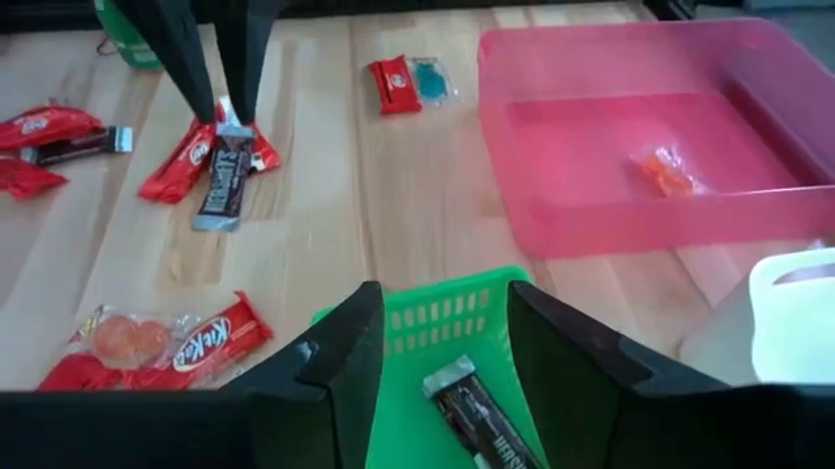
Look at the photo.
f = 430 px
To line up with the gripper, the pink bin at column 626, row 145 must be moved to the left in this image.
In the photo, the dark bar at column 472, row 407 appears, relative to the pink bin at column 626, row 145, more to the left.
Measured against the pink bin at column 626, row 145, the green basket at column 420, row 323 falls to the left in the image.
Pushing the pink bin at column 626, row 145 to the dark bar at column 472, row 407 moves it, in depth from the camera, closer
The way the pink bin at column 626, row 145 must go, vertically in the frame, to land at the dark bar at column 472, row 407 is down.
